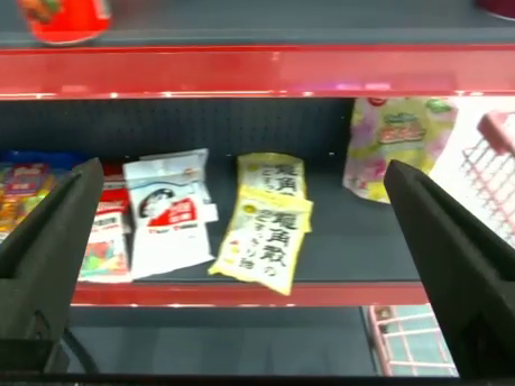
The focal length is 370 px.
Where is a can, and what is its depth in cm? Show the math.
Location: (64, 6)
Edges: (24, 13), (110, 13)
Size in the image = 110 - 24 = 86 px
Real size: about 6.4 cm
Depth = focal length * real size / size in the image = 370 * 6.4 / 86 = 27.5 cm
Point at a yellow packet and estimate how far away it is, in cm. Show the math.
Location: (268, 223)
Edges: (228, 228), (299, 248)
Size in the image = sqrt((299 - 228)^2 + (248 - 228)^2) = 74 px
Real size: about 12.4 cm
Depth = focal length * real size / size in the image = 370 * 12.4 / 74 = 62.0 cm
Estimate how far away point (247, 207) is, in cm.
68.1
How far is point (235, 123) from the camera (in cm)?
73.9
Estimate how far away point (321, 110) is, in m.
0.714
